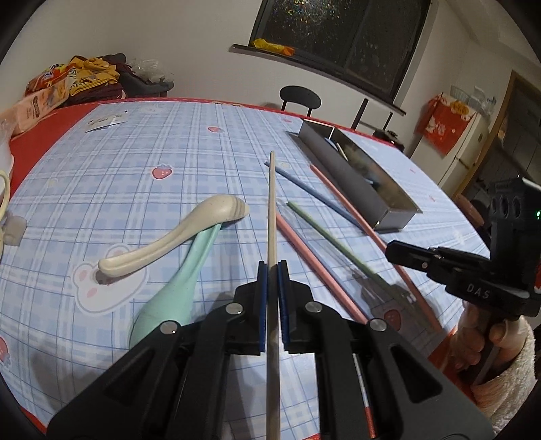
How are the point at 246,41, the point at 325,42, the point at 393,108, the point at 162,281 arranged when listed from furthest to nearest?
1. the point at 393,108
2. the point at 325,42
3. the point at 246,41
4. the point at 162,281

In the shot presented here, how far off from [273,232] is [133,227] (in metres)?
0.122

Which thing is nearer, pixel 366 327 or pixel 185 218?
pixel 366 327

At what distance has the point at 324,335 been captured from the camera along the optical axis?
6.3 centimetres

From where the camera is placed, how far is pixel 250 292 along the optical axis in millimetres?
93

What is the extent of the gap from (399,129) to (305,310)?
215.0cm

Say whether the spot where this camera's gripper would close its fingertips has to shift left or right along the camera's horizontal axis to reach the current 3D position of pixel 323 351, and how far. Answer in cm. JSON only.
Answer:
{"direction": "right", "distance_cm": 1.7}

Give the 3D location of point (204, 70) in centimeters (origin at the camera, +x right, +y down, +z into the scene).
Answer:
(-37.6, -83.7, 93.3)

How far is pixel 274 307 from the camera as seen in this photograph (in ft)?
0.330

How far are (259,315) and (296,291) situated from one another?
0.074 ft

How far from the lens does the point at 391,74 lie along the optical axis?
1310 millimetres

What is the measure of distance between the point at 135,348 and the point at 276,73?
1374 millimetres

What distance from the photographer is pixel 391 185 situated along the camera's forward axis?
0.300m

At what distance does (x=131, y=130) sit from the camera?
272mm

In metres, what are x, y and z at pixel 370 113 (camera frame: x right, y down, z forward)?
(0.825, -0.855, 1.421)

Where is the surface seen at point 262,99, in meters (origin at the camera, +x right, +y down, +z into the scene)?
(-0.048, -0.744, 1.174)

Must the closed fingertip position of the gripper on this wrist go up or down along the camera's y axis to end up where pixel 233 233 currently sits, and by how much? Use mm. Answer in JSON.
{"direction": "up", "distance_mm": 20}

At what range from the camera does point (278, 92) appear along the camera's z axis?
45.63 inches

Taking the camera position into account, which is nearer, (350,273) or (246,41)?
(350,273)

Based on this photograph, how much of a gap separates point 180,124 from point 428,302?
0.466m

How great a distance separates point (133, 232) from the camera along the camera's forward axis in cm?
15.1

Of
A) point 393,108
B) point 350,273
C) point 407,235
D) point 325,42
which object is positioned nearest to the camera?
point 350,273

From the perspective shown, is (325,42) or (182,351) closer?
(182,351)

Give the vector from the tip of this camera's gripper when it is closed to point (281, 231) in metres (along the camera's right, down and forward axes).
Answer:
(0.011, -0.021, 0.072)

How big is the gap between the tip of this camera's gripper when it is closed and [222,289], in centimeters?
4.0

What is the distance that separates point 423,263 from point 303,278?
4.19 inches

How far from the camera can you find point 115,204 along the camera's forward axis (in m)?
0.163
